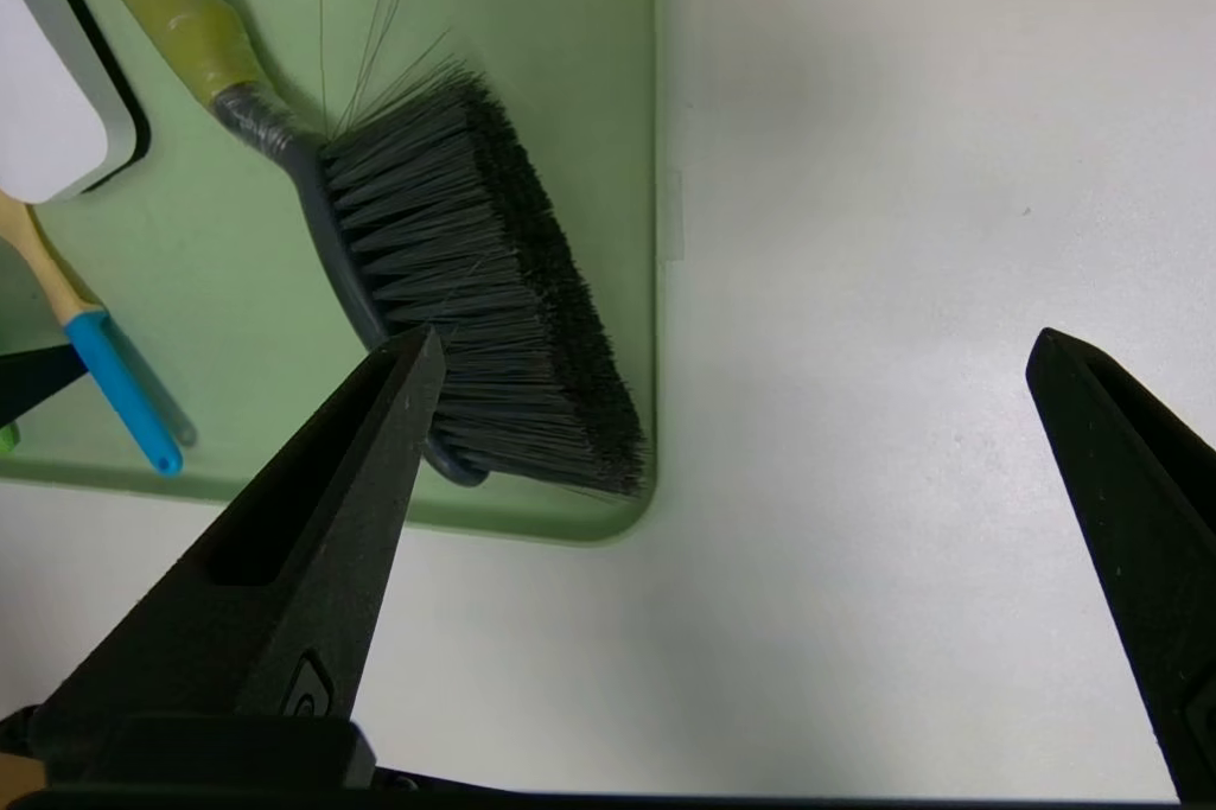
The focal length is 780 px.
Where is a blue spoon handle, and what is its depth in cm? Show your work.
Position in the image: (87, 327)
Endpoints: (81, 315), (170, 474)
Span in pixels = sqrt((170 - 81)**2 + (474 - 315)**2) = 182 px
Real span ~ 7.7 cm
Depth = focal length * real span / span in pixels = 780 * 7.7 / 182 = 33.0 cm
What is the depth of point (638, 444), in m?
0.29
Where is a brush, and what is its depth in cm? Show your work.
Position in the image: (440, 242)
Endpoints: (320, 256), (512, 128)
Span in pixels = sqrt((512 - 320)**2 + (256 - 128)**2) = 231 px
Real span ~ 7.9 cm
Depth = focal length * real span / span in pixels = 780 * 7.9 / 231 = 26.7 cm
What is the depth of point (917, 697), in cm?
30.3
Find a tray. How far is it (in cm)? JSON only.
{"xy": [182, 242], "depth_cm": 31.9}
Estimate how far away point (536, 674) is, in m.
0.34
